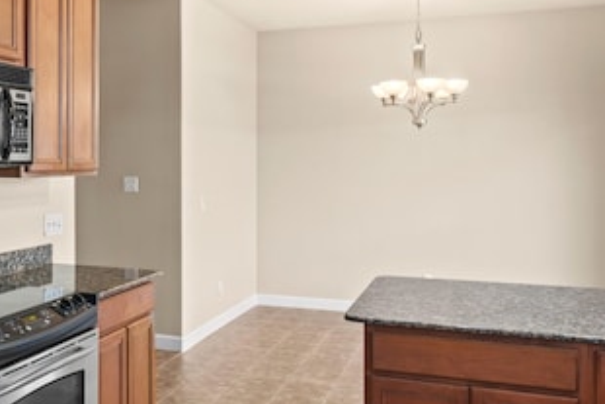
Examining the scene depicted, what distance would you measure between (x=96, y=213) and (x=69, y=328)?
3017 mm

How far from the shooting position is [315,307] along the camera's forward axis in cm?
700

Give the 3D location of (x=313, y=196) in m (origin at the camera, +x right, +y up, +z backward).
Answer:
(0.08, 0.06, -6.98)

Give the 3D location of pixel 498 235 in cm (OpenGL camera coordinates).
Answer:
(171, -28, -662)

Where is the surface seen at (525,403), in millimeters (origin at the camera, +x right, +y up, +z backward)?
(718, -654, -2489)

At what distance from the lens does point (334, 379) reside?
487 cm

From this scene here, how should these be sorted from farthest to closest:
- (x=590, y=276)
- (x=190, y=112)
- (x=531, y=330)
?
(x=590, y=276), (x=190, y=112), (x=531, y=330)

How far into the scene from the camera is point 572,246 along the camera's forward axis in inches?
255

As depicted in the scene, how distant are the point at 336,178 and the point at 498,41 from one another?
189cm

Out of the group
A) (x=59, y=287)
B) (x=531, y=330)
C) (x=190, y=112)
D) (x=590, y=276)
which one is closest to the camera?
(x=531, y=330)

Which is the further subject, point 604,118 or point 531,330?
point 604,118

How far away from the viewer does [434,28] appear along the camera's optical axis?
6.68 metres

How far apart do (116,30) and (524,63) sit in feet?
11.7

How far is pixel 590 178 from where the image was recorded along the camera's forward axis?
6.43 meters

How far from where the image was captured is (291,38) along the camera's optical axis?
696 centimetres

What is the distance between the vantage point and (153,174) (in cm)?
534

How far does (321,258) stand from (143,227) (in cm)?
215

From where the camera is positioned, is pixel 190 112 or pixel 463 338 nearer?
pixel 463 338

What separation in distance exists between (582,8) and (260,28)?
111 inches

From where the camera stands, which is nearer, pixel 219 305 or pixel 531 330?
pixel 531 330

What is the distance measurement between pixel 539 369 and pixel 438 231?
14.1ft

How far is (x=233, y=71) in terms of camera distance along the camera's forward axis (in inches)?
254

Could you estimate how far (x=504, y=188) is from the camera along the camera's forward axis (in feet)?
21.7
